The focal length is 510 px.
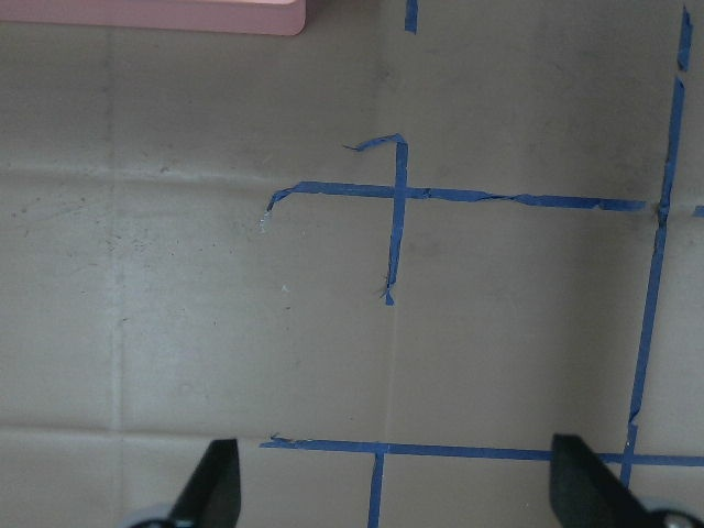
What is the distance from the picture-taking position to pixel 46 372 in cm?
47.1

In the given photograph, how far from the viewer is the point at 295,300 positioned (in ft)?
1.529

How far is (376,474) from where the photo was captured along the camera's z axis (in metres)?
0.491

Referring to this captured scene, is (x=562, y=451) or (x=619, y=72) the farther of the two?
(x=619, y=72)

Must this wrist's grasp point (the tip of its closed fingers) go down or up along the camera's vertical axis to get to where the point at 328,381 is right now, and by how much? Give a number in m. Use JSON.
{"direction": "down", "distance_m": 0.052}

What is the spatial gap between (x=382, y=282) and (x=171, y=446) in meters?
0.253

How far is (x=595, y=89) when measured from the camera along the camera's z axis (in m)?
0.444

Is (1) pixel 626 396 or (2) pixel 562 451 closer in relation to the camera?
(2) pixel 562 451

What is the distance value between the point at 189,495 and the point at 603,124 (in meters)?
0.455

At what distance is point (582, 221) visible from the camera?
0.460 metres

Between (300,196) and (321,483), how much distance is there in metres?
0.274

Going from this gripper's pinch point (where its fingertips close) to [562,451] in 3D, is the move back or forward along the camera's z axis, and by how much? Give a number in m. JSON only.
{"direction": "back", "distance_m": 0.023}

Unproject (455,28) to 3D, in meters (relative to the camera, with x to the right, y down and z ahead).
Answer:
(0.086, -0.201, 0.435)

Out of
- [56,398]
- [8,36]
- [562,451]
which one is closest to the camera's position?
[562,451]

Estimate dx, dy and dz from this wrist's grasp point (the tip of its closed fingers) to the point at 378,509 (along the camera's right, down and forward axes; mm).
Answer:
(12, 181, 336)

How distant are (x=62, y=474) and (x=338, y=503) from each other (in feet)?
0.870

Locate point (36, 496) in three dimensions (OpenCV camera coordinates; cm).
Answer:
(-30.5, 22.4, 48.8)

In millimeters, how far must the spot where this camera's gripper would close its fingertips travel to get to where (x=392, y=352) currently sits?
316

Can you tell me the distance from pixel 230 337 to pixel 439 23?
1.086ft

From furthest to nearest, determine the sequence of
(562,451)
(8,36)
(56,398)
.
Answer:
(56,398) > (8,36) > (562,451)

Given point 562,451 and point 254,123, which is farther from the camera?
point 254,123

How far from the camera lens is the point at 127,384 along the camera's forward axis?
47.4cm

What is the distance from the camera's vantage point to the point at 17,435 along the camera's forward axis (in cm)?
47.9

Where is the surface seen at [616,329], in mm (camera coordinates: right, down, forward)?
(244, 61, 475)

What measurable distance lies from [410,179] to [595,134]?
0.167 meters

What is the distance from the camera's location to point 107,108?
1.442 ft

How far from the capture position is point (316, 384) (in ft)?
1.566
